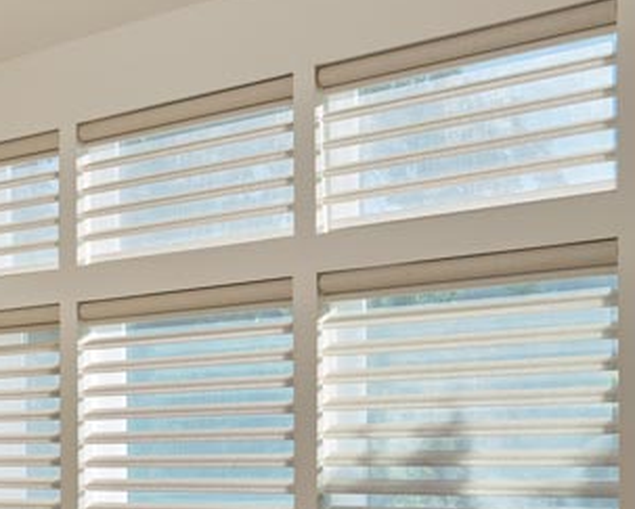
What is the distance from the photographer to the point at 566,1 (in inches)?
231

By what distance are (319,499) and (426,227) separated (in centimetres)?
134

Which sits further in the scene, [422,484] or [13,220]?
[13,220]

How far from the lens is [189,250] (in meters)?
7.41

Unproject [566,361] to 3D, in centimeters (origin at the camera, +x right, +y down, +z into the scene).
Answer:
(97, 42, 577)

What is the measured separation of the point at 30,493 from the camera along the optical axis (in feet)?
27.0

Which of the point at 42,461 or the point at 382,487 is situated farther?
the point at 42,461

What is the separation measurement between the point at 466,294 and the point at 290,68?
145 centimetres

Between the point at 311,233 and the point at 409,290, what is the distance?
637mm

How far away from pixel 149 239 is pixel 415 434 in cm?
207

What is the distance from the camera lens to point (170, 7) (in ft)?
24.8

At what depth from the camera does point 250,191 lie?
7177mm

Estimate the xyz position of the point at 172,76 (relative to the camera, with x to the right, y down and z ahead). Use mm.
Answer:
(-696, -866, 7534)

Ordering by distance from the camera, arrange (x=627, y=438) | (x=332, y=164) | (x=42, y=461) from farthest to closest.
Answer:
(x=42, y=461)
(x=332, y=164)
(x=627, y=438)

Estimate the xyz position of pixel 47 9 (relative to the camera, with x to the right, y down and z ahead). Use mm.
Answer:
(-1354, -1236, 7916)

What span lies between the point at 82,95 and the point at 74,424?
67.0 inches

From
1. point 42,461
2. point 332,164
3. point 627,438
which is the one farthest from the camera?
point 42,461

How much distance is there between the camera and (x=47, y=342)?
321 inches

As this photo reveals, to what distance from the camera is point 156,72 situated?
762cm

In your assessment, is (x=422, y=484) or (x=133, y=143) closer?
(x=422, y=484)

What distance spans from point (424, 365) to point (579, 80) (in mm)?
1366

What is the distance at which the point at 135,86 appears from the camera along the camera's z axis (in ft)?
25.3

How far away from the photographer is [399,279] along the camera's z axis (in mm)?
6403
